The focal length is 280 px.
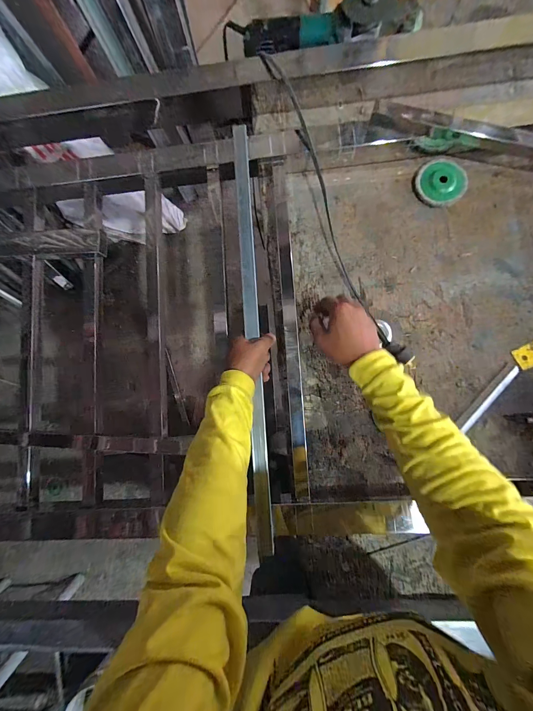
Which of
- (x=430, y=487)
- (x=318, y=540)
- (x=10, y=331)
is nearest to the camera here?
(x=430, y=487)

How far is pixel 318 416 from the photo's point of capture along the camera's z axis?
539mm

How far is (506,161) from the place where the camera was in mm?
549

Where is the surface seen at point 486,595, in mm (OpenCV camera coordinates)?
(202, 221, 262)

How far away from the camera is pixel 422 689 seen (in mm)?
205

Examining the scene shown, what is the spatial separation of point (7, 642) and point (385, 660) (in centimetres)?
188.2

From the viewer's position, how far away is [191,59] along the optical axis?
1.03m

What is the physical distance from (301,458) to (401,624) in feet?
0.80

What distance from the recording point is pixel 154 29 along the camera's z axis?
95.3 centimetres

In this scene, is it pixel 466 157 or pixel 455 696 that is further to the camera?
pixel 466 157

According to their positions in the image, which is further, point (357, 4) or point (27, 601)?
point (27, 601)

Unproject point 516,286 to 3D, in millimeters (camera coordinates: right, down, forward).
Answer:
(477, -131, 543)

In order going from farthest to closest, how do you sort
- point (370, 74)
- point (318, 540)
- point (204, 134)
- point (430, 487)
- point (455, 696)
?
point (204, 134) → point (370, 74) → point (318, 540) → point (430, 487) → point (455, 696)

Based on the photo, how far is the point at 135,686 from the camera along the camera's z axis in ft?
0.64

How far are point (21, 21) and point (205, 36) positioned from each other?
2.171 feet

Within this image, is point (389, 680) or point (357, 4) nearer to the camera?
point (389, 680)

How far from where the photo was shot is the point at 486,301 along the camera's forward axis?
541 mm

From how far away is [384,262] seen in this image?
560 mm

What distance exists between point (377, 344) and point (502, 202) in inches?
16.80

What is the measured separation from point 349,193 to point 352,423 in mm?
457

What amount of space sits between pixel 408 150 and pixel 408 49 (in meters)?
0.21

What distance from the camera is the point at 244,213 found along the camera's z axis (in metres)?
0.50

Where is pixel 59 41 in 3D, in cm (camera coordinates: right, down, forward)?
(-81.8, -124.0, 112.2)
